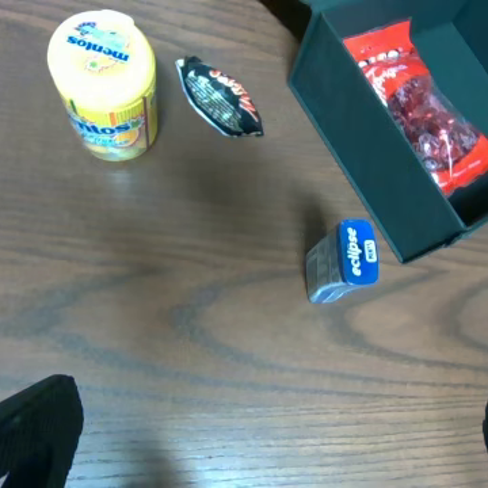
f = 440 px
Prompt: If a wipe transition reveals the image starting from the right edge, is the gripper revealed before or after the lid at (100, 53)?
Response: before

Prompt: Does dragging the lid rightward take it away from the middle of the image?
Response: no

